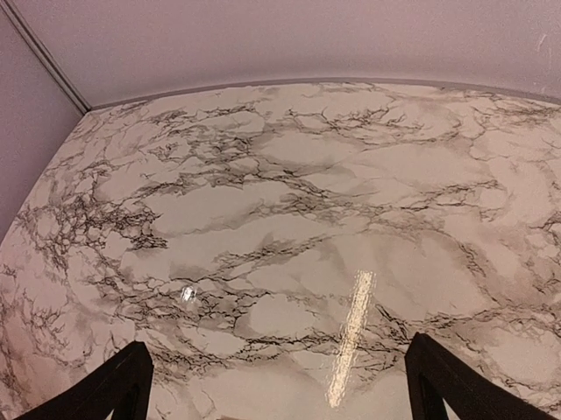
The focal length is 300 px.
**Pick the nearer of pixel (301, 72) and pixel (257, 332).**
pixel (257, 332)

**Which of pixel (255, 261) or pixel (88, 15) is the shorter distance from the camera?**
pixel (255, 261)

**In this picture, how far from the camera is pixel (134, 106) in inches?**
about 24.6 inches

**What distance is pixel (329, 271) from the camera at in inches?**
about 11.3 inches

**How far away does pixel (117, 338) sit from the point where this was shot in inches?**
about 12.1 inches

